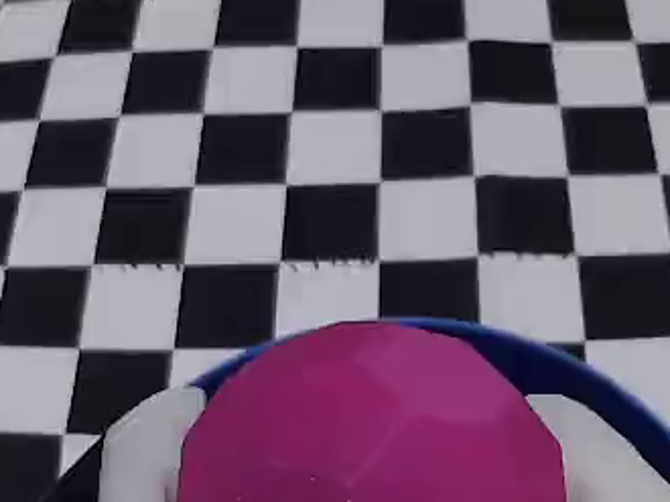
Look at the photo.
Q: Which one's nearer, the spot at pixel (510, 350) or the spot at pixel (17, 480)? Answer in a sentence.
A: That would be the spot at pixel (510, 350).
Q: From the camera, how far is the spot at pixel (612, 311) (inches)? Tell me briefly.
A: About 9 inches.
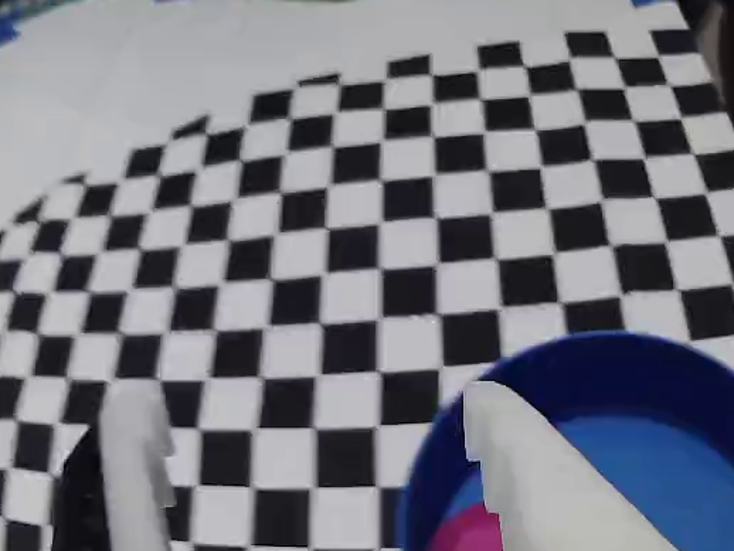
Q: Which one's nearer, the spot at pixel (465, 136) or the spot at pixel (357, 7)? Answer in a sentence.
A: That would be the spot at pixel (465, 136).
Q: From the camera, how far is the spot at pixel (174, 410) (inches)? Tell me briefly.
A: About 10 inches.
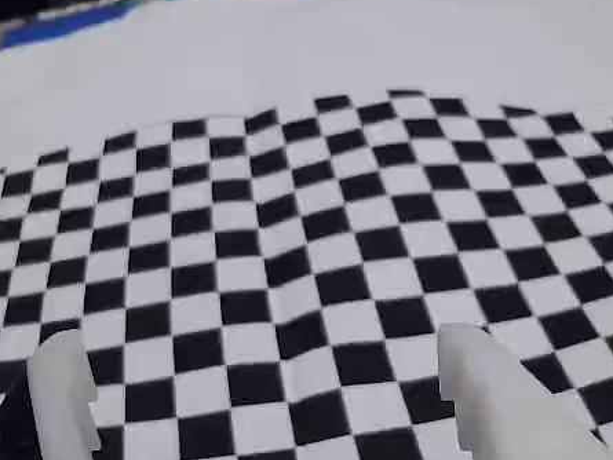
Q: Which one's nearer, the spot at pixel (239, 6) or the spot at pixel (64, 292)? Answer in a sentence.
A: That would be the spot at pixel (64, 292).
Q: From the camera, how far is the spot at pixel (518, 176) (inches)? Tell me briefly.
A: About 14 inches.
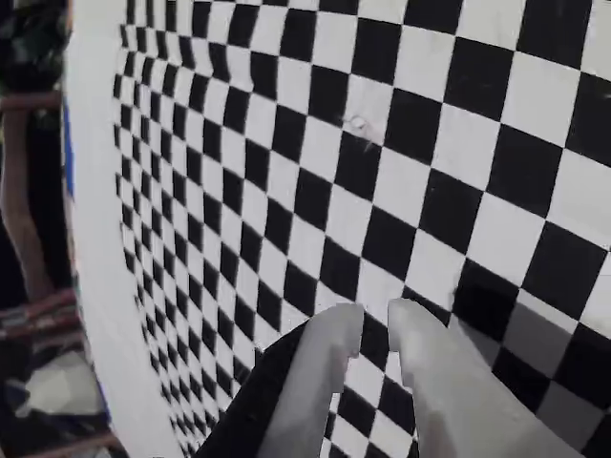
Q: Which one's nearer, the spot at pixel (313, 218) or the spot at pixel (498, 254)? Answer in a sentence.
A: That would be the spot at pixel (498, 254).
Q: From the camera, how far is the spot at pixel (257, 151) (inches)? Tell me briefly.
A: About 9 inches.
